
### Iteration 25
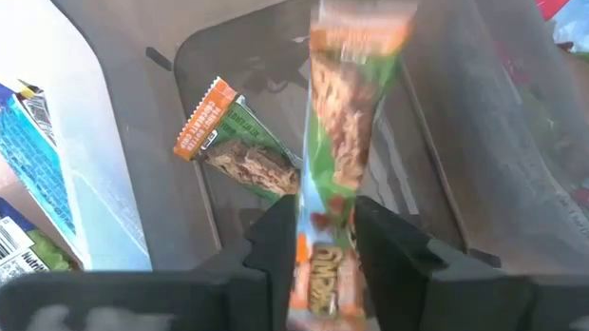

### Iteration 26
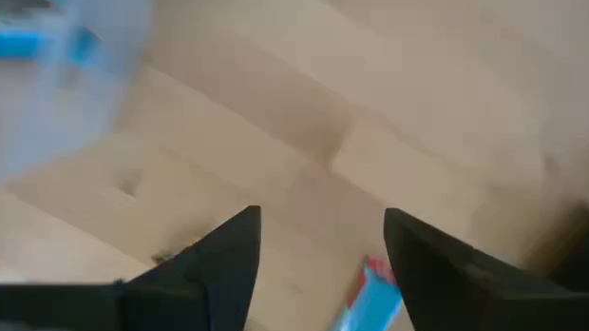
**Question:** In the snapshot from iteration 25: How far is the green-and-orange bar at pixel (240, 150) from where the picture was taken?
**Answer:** 14.3 cm.


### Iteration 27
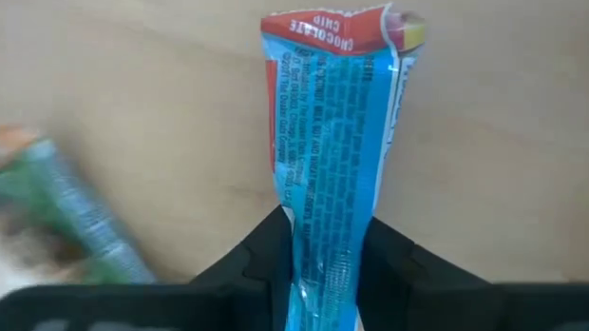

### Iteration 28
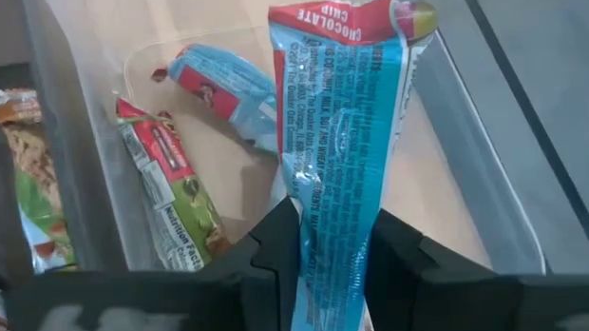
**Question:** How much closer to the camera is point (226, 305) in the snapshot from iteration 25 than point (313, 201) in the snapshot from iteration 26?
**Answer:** 19.8 cm.

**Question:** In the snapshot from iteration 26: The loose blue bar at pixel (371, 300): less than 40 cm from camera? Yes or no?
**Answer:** Yes.

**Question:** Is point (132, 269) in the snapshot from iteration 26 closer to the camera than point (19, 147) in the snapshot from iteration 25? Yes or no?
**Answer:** No.

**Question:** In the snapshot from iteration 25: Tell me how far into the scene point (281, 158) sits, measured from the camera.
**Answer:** 14.4 cm.

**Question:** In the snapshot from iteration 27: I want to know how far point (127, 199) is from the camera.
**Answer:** 12.0 cm.

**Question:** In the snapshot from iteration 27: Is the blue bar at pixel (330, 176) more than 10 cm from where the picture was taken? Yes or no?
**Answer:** No.

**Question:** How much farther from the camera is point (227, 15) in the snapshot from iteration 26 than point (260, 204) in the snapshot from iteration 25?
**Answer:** 3.8 cm.

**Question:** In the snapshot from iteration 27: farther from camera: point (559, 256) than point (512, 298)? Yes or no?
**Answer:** Yes.

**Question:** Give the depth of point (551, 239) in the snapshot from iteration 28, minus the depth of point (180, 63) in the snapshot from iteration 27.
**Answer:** 12.2 cm.

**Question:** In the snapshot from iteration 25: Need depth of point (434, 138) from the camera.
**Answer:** 15.9 cm.

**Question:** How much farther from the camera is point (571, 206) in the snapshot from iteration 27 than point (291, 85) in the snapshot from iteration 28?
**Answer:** 2.7 cm.

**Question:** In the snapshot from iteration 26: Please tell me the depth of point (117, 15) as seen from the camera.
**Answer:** 20.8 cm.

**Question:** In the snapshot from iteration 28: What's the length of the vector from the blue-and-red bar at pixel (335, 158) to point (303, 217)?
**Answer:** 2.0 cm.

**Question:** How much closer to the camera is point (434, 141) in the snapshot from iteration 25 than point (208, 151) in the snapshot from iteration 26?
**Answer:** 6.7 cm.

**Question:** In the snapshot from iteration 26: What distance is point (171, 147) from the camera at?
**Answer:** 22.8 cm.

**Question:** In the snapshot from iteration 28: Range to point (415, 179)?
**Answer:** 20.5 cm.

